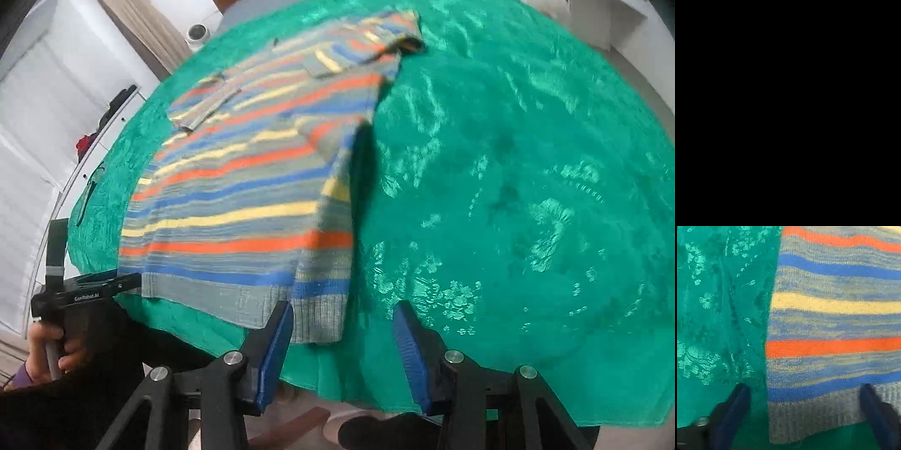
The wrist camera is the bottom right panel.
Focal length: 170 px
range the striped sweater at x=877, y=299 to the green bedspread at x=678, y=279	152 millimetres
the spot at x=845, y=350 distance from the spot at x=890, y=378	40 millimetres
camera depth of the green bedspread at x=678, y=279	113 millimetres
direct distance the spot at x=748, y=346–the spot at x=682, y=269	86 millimetres
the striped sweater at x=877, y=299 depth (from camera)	115 millimetres
